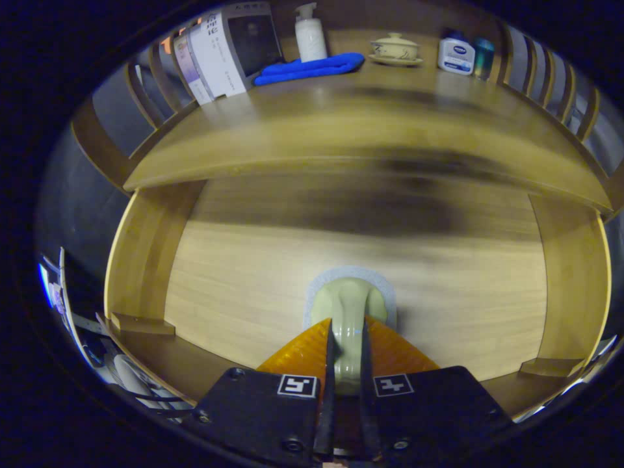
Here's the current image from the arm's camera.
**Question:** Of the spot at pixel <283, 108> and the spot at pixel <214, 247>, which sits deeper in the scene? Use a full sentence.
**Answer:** Of the spot at pixel <283, 108> and the spot at pixel <214, 247>, the more remote from the camera is the spot at pixel <214, 247>.

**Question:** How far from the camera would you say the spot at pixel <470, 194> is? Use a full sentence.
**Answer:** From the look of it, the spot at pixel <470, 194> is 7.8 inches from the camera.

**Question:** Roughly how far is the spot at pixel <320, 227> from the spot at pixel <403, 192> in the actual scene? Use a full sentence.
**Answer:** The real-world distance between the spot at pixel <320, 227> and the spot at pixel <403, 192> is approximately 4.2 inches.

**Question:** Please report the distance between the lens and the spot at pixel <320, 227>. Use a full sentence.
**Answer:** The spot at pixel <320, 227> appears at a camera distance of 8.8 inches.

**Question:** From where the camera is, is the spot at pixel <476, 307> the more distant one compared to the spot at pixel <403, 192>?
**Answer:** Nope

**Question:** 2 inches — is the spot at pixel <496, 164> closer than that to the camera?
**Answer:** Nope

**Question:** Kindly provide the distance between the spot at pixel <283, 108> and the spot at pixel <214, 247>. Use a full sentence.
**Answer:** Measured point to point, the spot at pixel <283, 108> and the spot at pixel <214, 247> are 7.7 inches apart.

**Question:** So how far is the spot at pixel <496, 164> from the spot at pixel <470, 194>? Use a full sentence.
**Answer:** The actual distance between the spot at pixel <496, 164> and the spot at pixel <470, 194> is close to 5.9 inches.

